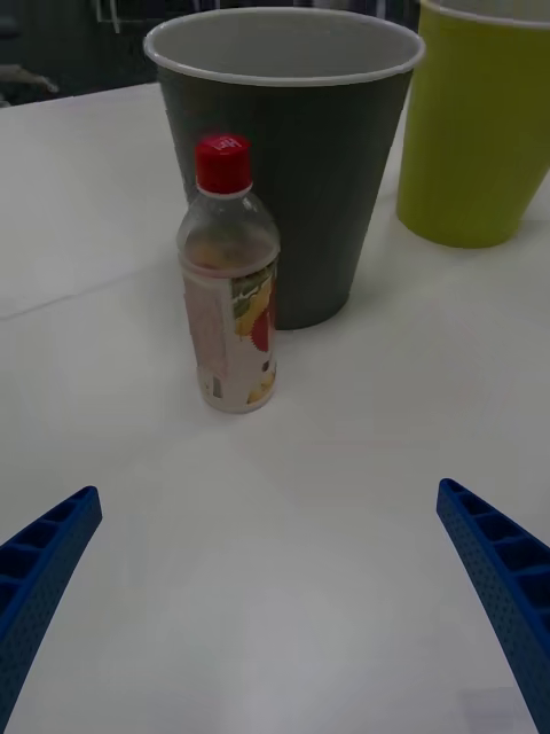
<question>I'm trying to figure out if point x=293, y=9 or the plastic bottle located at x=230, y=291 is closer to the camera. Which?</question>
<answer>the plastic bottle located at x=230, y=291</answer>
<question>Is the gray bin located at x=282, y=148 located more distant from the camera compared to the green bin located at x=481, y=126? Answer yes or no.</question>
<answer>no</answer>
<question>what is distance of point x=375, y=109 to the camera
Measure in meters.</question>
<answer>0.297 m</answer>
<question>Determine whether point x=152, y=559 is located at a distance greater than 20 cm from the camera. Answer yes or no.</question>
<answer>yes</answer>
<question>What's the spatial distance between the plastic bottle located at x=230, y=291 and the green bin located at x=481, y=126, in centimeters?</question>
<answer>33.9 cm</answer>
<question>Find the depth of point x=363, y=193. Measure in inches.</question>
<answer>14.1 in</answer>
